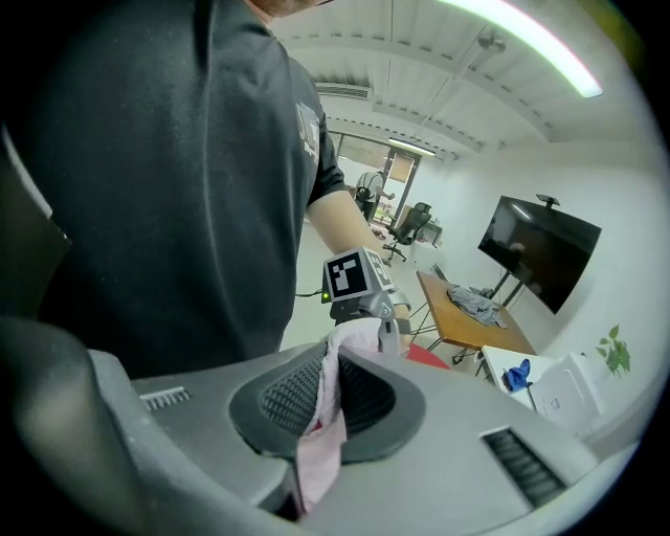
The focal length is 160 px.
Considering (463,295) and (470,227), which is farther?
(470,227)

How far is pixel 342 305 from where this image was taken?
223 millimetres

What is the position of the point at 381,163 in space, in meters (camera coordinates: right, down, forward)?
(1.441, -2.977, 4.008)

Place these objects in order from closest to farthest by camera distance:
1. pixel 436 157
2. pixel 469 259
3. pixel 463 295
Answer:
pixel 463 295 < pixel 469 259 < pixel 436 157

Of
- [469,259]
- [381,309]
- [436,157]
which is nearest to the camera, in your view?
[381,309]

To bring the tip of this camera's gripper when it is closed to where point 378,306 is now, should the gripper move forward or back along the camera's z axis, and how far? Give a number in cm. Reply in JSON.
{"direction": "forward", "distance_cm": 8.0}

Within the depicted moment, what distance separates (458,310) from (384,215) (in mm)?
4342

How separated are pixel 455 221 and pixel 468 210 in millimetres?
362

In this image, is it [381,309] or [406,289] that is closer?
[381,309]

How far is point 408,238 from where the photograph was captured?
2626 millimetres

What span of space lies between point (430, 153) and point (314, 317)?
161.48 inches

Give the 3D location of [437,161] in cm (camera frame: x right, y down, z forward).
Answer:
(282.3, -281.4, 332.6)

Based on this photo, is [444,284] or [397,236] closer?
[444,284]

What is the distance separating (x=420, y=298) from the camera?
79.54 inches

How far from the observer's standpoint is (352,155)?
4137mm

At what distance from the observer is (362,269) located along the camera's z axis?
0.19m

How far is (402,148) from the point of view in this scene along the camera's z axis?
11.691 feet

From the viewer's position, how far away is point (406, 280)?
236.4 cm

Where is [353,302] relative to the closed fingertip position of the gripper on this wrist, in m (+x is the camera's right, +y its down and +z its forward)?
(0.036, -0.006, 0.100)

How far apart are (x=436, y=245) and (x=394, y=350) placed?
355.1cm

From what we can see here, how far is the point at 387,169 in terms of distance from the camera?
3993mm

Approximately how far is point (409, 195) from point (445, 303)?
13.826 feet

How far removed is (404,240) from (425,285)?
1.96 m

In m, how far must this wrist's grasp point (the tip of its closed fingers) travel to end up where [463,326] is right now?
0.90

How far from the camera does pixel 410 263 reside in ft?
9.72

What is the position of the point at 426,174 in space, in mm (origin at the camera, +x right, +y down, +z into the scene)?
(2588, -2521, 3588)

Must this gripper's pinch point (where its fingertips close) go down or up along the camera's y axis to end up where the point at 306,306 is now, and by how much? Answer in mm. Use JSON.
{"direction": "down", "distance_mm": 362}
